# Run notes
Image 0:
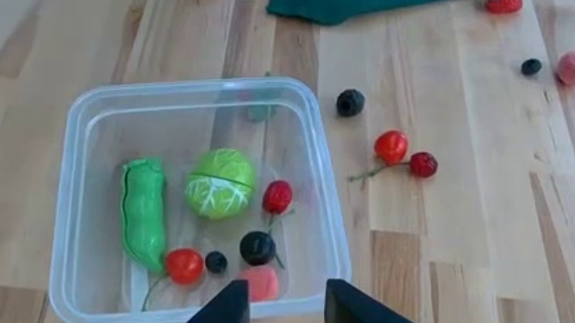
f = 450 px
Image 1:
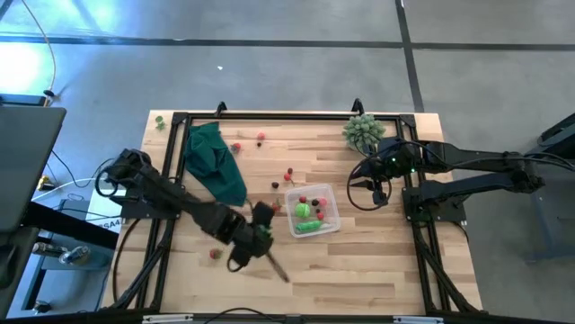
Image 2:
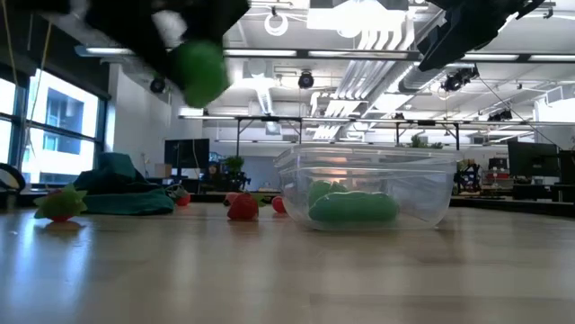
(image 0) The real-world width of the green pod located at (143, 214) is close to 30 mm.
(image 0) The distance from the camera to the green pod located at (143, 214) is 315 mm.
